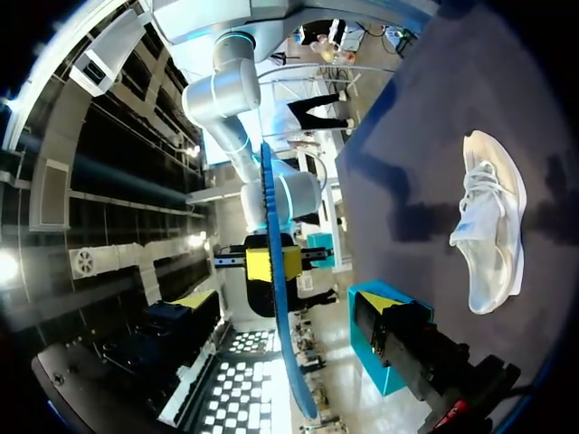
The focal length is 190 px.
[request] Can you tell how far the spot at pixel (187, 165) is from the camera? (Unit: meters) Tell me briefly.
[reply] Approximately 6.70 m.
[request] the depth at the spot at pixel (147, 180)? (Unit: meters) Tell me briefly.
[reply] That's 4.61 m.
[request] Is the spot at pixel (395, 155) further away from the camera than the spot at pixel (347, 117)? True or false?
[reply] false
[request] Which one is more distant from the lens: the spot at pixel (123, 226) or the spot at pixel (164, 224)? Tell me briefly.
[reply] Probably the spot at pixel (164, 224).
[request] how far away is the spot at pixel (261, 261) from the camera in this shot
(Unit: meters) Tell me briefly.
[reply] The camera is 0.15 m from the spot at pixel (261, 261).
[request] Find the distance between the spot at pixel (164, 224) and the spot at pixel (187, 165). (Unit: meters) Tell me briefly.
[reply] They're about 2.62 m apart.
